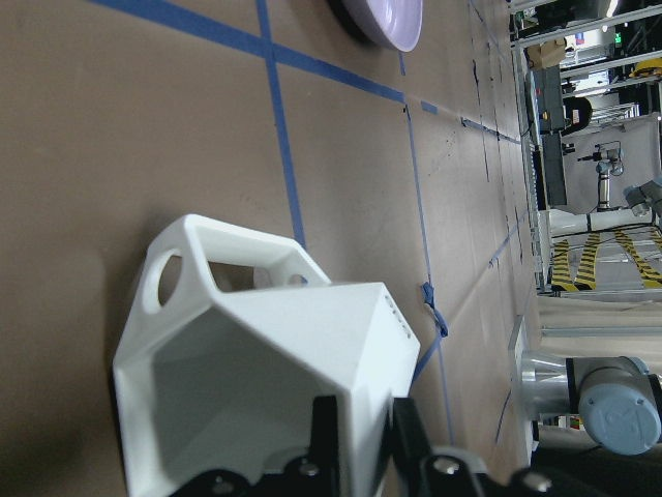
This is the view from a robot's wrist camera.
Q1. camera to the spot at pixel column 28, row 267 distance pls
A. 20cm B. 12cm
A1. B. 12cm

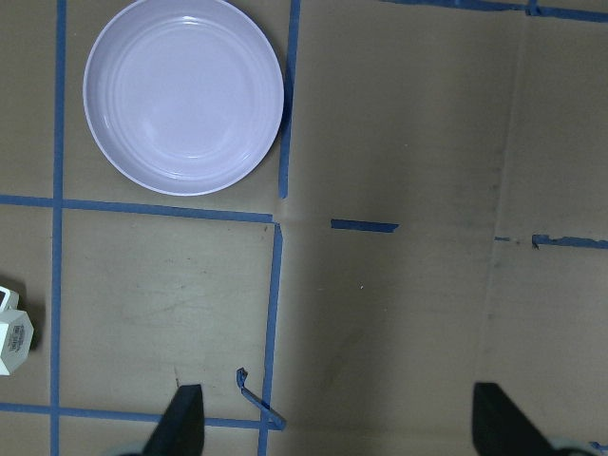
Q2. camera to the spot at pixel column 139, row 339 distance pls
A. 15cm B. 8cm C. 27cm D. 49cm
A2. D. 49cm

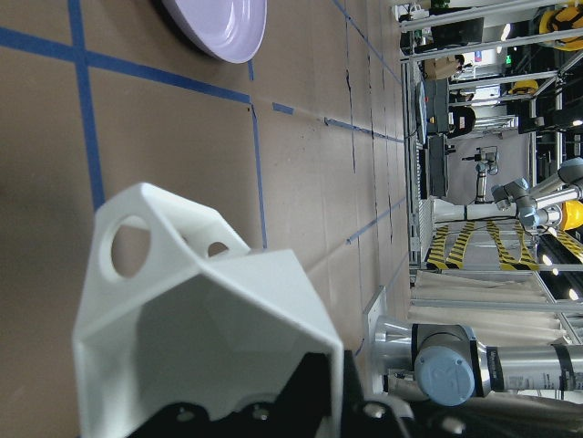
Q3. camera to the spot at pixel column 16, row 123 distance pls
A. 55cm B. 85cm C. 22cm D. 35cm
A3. C. 22cm

